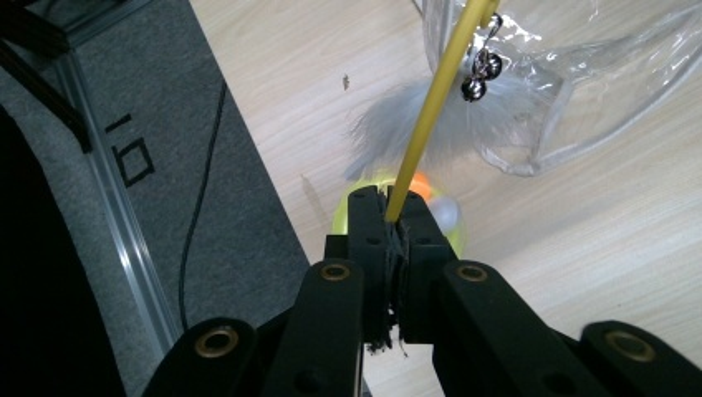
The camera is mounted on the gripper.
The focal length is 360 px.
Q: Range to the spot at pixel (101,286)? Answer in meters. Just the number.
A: 1.074
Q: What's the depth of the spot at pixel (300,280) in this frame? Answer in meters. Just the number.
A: 0.984
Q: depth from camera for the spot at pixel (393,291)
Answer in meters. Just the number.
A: 0.092
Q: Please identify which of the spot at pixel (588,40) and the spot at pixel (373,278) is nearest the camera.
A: spot at pixel (373,278)
